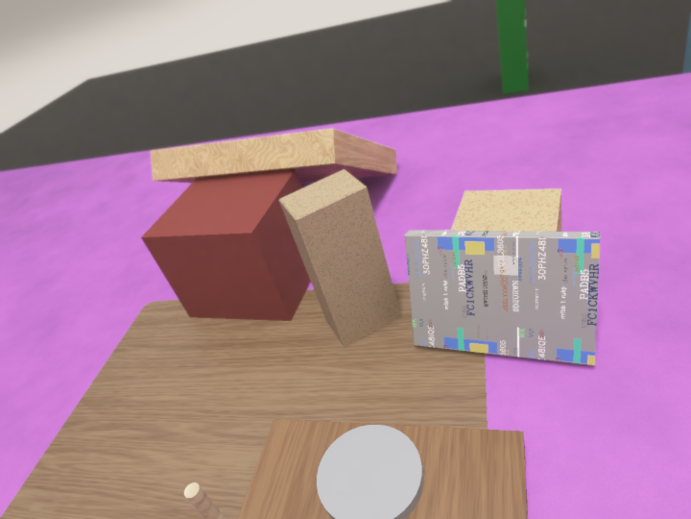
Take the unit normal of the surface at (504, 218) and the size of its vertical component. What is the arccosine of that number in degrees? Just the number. 0
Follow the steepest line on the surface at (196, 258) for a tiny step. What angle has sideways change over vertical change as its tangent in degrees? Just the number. 0
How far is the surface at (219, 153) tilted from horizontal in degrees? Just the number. 56
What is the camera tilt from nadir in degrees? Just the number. 54
